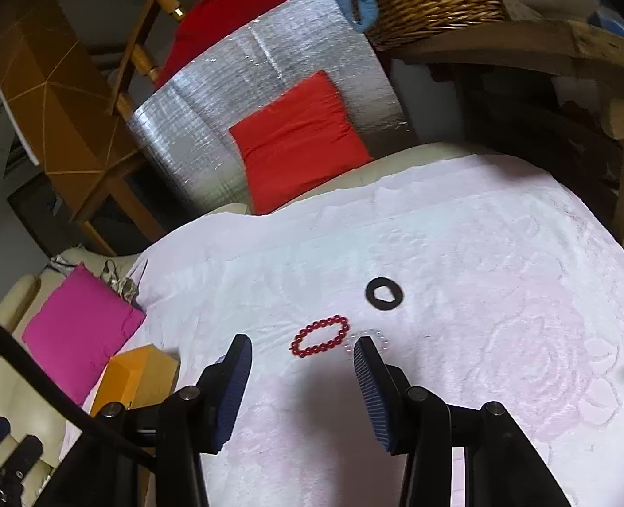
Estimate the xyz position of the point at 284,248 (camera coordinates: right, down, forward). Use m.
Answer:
(-0.053, -0.010, 0.527)

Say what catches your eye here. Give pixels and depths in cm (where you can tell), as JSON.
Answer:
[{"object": "cloth", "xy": [494, 312], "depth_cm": 22.7}, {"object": "black ring", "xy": [384, 294]}, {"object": "clear bracelet", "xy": [385, 344]}, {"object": "red bracelet", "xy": [320, 336]}]

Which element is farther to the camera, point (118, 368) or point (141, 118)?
point (141, 118)

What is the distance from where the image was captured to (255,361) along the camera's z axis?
1.092 feet

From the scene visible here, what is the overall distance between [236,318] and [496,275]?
382 mm

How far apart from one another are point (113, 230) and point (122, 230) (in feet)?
0.190

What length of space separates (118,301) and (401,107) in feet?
3.788

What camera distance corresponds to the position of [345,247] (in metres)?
0.430

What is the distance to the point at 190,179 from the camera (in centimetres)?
109.7

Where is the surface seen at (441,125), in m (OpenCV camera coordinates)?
(0.494, -0.492, 0.872)

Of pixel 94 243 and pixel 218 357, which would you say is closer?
pixel 218 357

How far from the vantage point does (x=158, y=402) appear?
336 mm

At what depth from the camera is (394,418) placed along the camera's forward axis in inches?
2.63

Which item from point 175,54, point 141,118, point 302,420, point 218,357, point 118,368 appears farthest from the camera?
point 141,118

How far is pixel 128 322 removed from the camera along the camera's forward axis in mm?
646

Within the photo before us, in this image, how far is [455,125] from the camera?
0.865 meters

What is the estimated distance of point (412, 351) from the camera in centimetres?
25.0

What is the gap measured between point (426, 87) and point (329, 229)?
2.436 feet
